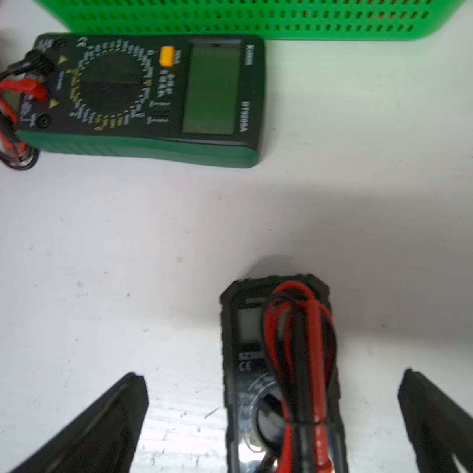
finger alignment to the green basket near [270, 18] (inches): left by 0.1 / up by 5.2
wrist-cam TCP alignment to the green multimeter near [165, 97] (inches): left by 2.8 / up by 3.3
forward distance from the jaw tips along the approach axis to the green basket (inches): 6.6
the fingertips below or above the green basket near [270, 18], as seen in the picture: below
